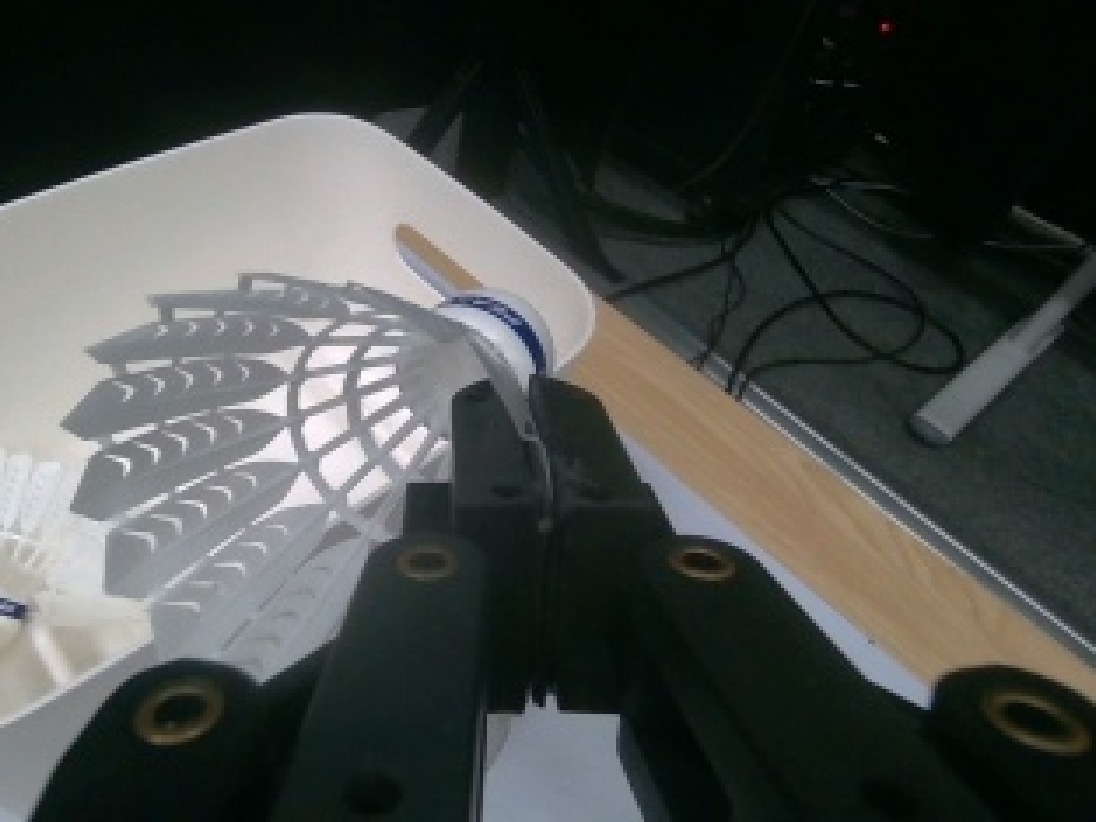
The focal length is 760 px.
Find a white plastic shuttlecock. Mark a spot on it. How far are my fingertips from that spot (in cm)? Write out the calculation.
Where the fingertips would meet: at (503, 459), depth ~ 11.2 cm
White plastic shuttlecock: at (26, 487), depth ~ 31.1 cm
Ahead = object depth - fingertip depth = 31.1 - 11.2 = 19.9 cm
Right of the fingertips ~ -18.0 cm
Down from the fingertips ~ 2.7 cm
Total distance = sqrt(ahead**2 + right**2 + down**2) = sqrt(19.9**2 + (-18.0)**2 + 2.7**2) = 27.0 cm
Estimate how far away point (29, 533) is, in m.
0.31
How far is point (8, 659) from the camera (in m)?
0.31
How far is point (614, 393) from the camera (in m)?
0.48
